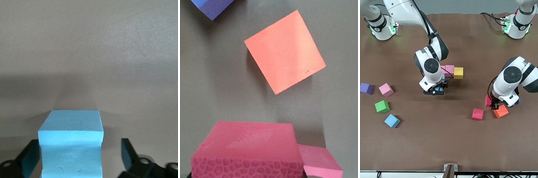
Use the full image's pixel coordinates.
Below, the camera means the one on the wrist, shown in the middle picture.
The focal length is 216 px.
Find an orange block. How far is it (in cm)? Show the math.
Pixel: (284, 58)
Opposite edges: (270, 25), (302, 80)
Size in pixels = √((302 − 270)² + (80 − 25)²) = 64 px
True size ≈ 6.2 cm
Depth = focal length × true size / size in pixels = 216 × 6.2 / 64 = 20.9 cm
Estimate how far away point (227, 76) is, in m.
0.27
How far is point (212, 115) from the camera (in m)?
0.28
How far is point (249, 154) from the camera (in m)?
0.12
